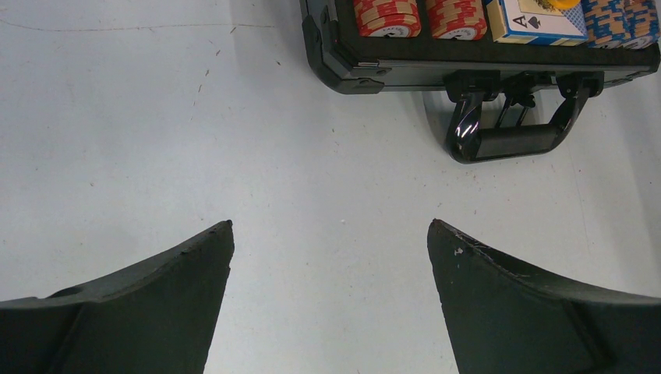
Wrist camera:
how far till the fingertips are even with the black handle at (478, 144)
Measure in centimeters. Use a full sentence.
In the gripper's forward direction, the gap from the tips to the black handle at (478, 144) measures 10.5 cm.
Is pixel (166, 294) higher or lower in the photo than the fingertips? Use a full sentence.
In the photo, pixel (166, 294) appears lower than the fingertips.
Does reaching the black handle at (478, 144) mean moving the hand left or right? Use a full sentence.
In the photo, the black handle at (478, 144) is found to the right of the gripper.
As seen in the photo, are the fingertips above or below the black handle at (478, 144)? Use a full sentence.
The fingertips appear below the black handle at (478, 144) in the photo.
